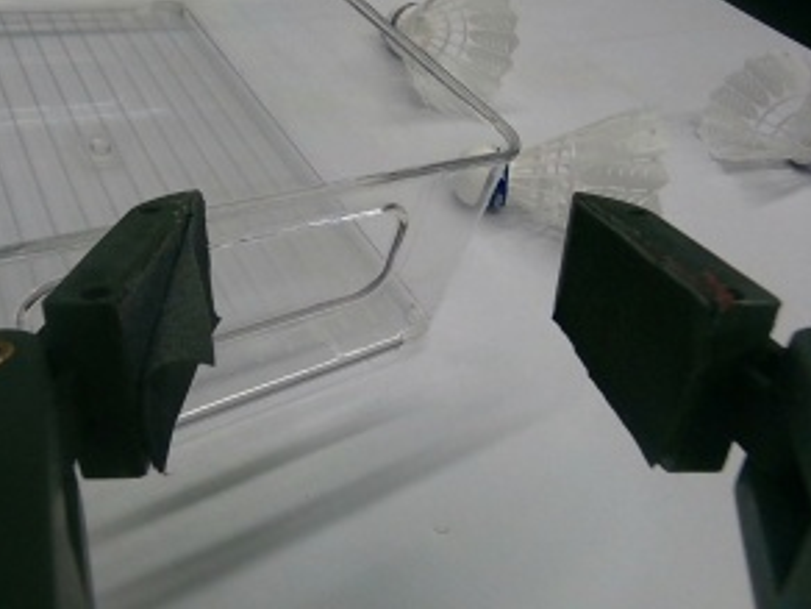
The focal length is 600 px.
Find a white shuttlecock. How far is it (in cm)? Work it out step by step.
Pixel: (762, 126)
Edge pixels: (768, 160), (780, 52)
Size in pixels = sqrt((780 - 768)^2 + (160 - 52)^2) = 109 px
True size: about 5.9 cm
Distance = focal length * true size / size in pixels = 600 * 5.9 / 109 = 32.5 cm
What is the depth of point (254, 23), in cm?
26.9
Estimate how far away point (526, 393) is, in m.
0.193
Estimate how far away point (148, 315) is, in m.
0.082
